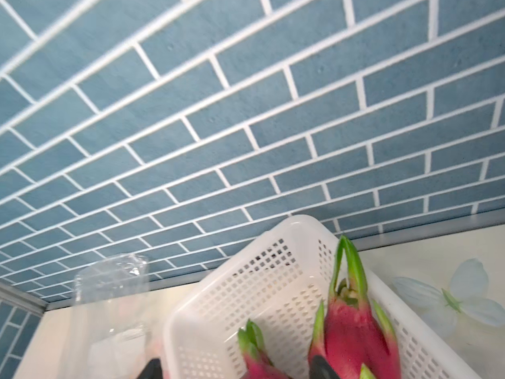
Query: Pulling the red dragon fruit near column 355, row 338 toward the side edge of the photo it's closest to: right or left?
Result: right
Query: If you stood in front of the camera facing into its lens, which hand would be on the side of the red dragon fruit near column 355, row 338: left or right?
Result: left
